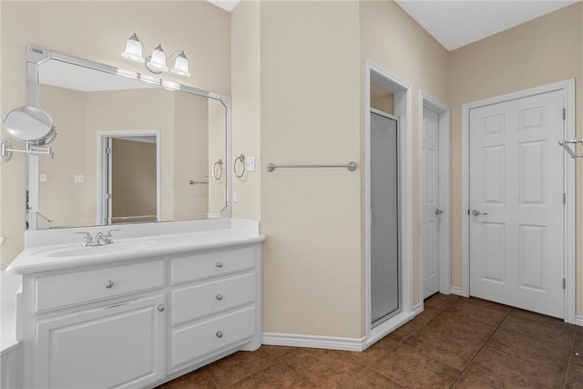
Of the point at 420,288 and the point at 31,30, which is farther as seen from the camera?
the point at 420,288

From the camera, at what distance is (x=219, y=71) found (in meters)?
2.45

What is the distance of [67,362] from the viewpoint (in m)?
1.33

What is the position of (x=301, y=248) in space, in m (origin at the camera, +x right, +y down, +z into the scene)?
(0.07, 0.40, 2.10)

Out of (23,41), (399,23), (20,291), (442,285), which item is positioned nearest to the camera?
(20,291)

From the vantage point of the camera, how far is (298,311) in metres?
2.09

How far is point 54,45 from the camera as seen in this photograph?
68.2 inches

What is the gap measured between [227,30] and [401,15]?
1532mm

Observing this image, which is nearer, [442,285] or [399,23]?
[399,23]

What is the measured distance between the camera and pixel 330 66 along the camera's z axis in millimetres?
2070

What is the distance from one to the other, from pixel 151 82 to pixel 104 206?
37.4 inches

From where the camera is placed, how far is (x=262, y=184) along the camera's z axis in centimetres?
212

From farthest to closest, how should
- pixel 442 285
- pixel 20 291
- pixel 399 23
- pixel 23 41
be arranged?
pixel 442 285 > pixel 399 23 > pixel 23 41 > pixel 20 291

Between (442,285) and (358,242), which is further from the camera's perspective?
(442,285)

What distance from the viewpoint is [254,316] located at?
202cm

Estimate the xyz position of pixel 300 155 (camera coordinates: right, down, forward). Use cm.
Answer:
(6, -29, 209)

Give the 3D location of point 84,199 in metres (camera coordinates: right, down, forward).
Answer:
(-1.34, 0.04, 1.84)

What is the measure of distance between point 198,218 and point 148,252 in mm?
817

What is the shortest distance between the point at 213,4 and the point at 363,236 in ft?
7.48

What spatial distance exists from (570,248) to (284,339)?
255 cm

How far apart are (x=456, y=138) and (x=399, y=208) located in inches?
50.1

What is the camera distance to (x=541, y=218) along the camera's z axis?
8.58 ft

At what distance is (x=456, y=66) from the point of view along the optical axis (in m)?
3.19
